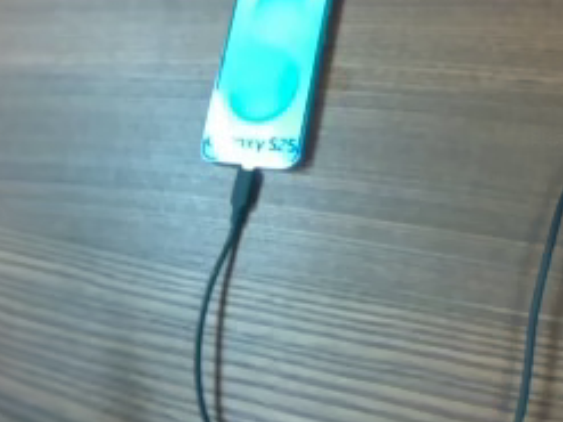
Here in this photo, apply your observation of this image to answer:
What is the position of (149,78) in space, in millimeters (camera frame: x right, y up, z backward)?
(-89, 91, -510)

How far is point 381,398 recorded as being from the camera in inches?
15.48

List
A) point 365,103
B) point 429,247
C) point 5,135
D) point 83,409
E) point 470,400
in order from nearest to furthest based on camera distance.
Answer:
1. point 470,400
2. point 429,247
3. point 365,103
4. point 83,409
5. point 5,135

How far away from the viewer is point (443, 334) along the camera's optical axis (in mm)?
386

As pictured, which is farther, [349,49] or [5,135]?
[5,135]

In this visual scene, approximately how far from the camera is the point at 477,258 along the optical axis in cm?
38.7

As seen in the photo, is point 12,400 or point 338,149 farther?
point 12,400

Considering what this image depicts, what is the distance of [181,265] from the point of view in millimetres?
465

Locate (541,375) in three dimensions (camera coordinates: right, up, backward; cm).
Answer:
(12.8, -8.0, -36.1)

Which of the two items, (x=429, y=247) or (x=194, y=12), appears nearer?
(x=429, y=247)

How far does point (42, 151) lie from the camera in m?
0.536

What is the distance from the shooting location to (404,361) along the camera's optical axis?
0.392 metres

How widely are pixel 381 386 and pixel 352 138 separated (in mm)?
141

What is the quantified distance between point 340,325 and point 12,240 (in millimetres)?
250

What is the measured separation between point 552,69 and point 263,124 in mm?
172

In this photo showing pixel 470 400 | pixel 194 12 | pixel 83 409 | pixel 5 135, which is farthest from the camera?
pixel 5 135

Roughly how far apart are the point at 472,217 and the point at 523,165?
39mm

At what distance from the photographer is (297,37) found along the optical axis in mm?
455

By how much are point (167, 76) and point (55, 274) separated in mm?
151

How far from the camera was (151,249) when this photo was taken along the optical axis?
477 mm

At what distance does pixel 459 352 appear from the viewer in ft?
1.249

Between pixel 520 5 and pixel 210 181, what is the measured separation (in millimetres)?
215

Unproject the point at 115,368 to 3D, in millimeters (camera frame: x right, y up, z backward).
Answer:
(-100, -95, -468)
